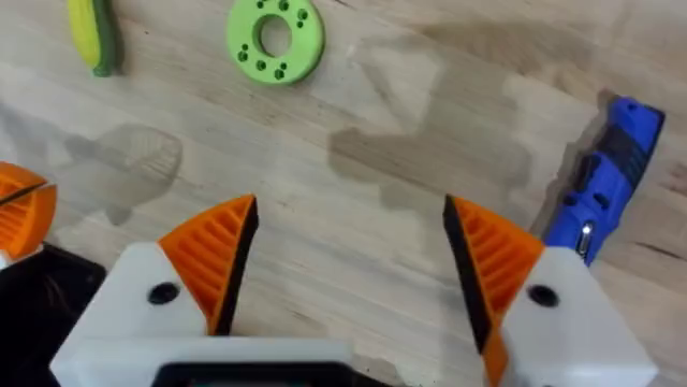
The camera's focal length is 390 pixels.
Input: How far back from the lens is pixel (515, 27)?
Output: Approximately 356 mm
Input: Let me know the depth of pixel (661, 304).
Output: Approximately 413 mm
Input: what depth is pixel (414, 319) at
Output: Approximately 453 mm
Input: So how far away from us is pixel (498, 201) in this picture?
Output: Approximately 403 mm
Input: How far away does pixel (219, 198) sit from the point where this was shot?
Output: Approximately 440 mm
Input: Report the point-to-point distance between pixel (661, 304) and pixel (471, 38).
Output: Approximately 342 mm
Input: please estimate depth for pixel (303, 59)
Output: Approximately 366 mm
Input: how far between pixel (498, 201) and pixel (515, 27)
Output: Approximately 166 mm
